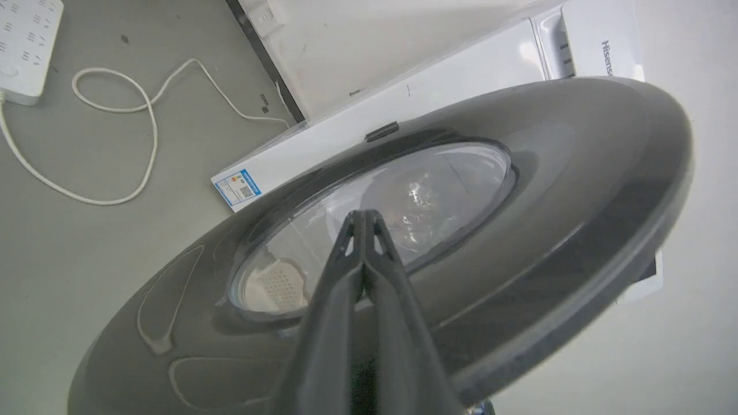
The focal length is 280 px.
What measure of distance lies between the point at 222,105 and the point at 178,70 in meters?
0.135

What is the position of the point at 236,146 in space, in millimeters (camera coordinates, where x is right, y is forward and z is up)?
(-382, 821, 162)

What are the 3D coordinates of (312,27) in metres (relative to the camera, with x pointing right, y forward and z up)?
(-0.195, 0.995, 0.622)

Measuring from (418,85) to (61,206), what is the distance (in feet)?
2.158

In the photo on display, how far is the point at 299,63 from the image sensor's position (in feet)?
3.463

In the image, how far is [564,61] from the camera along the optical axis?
17.69 inches

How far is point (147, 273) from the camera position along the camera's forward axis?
532 millimetres

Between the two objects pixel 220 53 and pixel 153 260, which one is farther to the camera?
pixel 220 53

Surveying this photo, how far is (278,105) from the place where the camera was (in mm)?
1058

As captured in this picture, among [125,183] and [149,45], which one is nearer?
[125,183]

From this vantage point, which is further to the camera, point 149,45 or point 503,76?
point 149,45

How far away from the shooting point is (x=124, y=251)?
511mm

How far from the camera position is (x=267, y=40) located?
1.056 meters

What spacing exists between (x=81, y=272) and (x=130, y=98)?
0.379 m

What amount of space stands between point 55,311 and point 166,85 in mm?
537

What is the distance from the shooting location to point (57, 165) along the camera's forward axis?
18.02 inches

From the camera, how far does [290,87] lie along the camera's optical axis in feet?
3.608
